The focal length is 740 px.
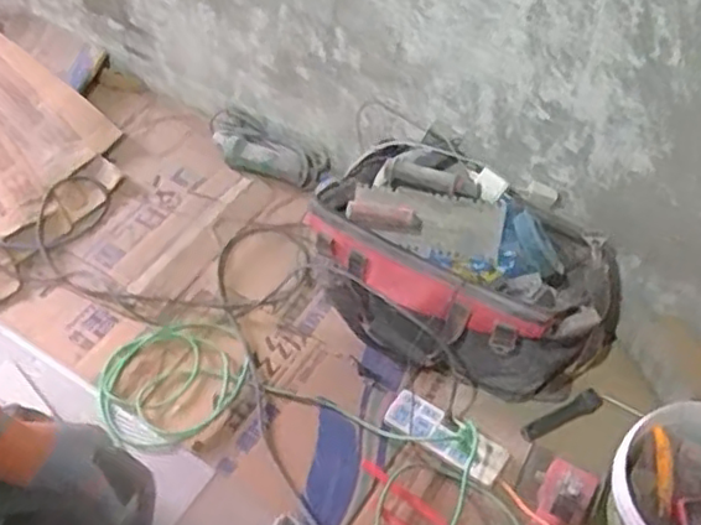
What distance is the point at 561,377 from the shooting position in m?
1.368

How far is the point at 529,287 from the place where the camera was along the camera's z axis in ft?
4.035

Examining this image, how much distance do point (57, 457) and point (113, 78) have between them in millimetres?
1573

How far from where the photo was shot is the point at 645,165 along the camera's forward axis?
4.021ft

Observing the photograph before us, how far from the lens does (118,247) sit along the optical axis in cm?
158.0

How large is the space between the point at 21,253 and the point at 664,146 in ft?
4.106

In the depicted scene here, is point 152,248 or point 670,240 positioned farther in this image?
point 152,248

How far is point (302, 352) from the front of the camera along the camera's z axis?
1463 mm

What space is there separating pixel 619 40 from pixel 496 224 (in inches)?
13.99

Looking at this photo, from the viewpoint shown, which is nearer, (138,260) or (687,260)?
(687,260)

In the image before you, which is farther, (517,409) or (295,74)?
(295,74)

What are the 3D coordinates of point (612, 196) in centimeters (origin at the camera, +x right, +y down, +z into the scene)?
(46.1, -11.7, 131.0)

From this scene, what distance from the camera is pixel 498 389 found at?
1347 mm

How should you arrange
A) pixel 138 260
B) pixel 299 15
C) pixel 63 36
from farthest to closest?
pixel 63 36, pixel 138 260, pixel 299 15

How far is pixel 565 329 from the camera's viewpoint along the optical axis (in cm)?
124.1

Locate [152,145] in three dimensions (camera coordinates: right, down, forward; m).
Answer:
(-0.472, -0.280, 1.781)

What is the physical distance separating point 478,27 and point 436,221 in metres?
0.327

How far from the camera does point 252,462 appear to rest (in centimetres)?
133.8

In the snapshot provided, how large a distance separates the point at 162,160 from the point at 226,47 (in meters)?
0.304

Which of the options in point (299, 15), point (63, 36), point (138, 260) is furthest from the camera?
point (63, 36)

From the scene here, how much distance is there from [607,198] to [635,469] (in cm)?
46.8

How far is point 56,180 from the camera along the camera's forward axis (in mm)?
1669

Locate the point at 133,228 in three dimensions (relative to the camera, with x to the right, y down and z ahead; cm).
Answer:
(-46.9, -7.3, 160.6)
